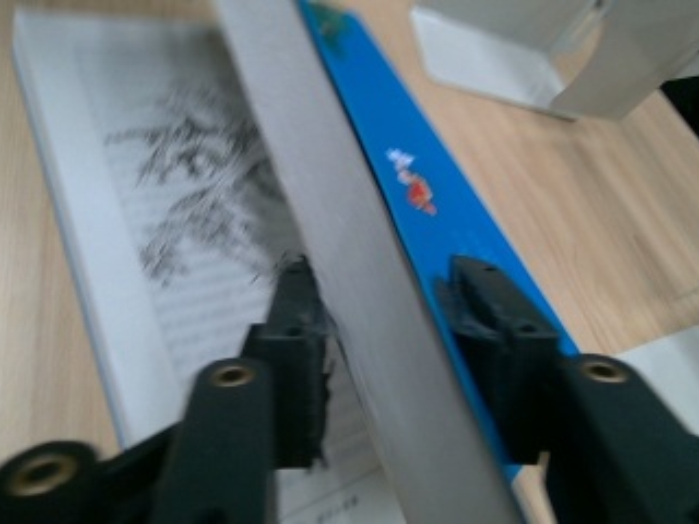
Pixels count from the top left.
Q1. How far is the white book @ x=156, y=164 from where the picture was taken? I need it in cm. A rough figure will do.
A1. About 19 cm.

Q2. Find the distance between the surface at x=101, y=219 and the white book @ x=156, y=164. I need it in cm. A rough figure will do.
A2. About 3 cm.

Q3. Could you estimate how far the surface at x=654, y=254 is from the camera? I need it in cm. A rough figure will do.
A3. About 31 cm.

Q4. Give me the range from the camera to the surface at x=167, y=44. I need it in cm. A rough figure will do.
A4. About 23 cm.

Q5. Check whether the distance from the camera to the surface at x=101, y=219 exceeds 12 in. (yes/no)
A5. No.

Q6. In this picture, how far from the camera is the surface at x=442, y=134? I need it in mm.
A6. About 293 mm.

